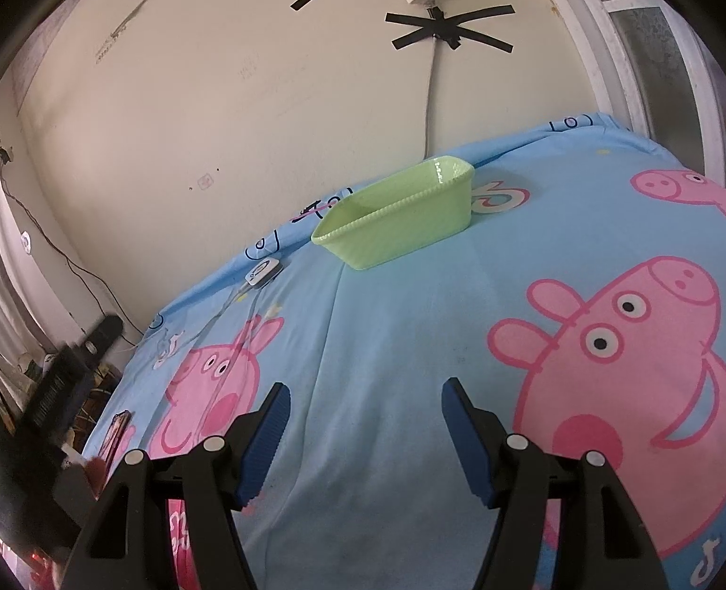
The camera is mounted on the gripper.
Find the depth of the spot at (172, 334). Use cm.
about 53.9 centimeters
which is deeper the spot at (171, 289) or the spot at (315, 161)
the spot at (171, 289)
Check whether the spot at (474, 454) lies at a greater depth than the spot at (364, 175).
no
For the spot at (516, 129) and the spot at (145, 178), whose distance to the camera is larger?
the spot at (145, 178)
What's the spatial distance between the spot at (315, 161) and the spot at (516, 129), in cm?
about 35.7 centimeters
